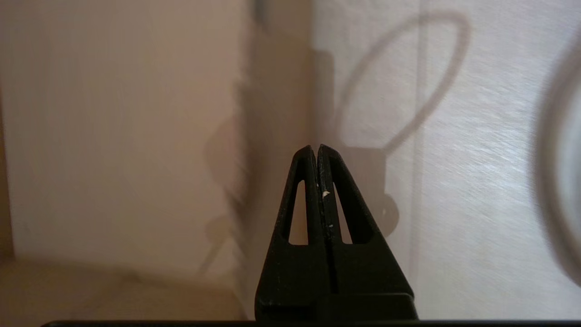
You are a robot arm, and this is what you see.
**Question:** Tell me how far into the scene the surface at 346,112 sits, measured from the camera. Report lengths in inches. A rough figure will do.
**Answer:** The surface at 346,112 sits about 8 in away.

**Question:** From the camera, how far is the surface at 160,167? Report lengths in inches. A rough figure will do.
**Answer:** Depth: 9 in.

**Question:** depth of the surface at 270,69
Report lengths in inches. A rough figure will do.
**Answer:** About 8 in from the camera.

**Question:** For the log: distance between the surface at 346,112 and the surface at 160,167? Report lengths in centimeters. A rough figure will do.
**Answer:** roughly 15 cm

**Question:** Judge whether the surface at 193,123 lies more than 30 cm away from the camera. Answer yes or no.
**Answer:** no

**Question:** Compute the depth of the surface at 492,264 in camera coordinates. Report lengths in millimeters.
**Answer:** Its depth is about 202 mm.

